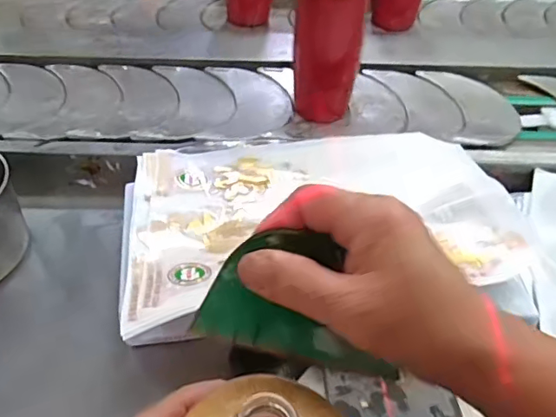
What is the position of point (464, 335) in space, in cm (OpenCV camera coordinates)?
(7.5, 5.2, 21.2)

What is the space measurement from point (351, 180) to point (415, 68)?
1.110 ft

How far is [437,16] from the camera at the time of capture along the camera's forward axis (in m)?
0.93

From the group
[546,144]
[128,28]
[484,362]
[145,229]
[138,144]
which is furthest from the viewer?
[128,28]

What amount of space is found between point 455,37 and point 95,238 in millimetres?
676

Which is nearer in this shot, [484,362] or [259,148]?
[484,362]

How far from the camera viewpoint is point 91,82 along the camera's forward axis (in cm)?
70.4

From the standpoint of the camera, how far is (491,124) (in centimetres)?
68.1

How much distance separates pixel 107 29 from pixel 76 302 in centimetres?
48.8

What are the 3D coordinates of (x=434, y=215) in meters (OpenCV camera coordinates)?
(0.148, 0.006, 0.494)

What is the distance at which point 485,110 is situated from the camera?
0.70m

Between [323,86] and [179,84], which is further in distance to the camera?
[179,84]

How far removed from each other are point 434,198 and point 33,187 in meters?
0.45

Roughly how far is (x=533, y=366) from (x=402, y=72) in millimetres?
618

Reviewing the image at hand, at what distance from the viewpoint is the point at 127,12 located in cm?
88.5

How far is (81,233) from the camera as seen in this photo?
0.55 metres

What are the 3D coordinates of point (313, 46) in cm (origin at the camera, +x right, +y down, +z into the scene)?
(4.1, -19.1, 60.5)

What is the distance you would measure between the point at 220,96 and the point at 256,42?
14.7 cm

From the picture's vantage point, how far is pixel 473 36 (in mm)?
892

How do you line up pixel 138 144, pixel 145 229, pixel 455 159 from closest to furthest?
pixel 145 229 < pixel 455 159 < pixel 138 144

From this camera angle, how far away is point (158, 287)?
0.40 meters

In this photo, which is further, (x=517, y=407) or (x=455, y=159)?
(x=455, y=159)

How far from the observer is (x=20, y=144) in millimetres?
582
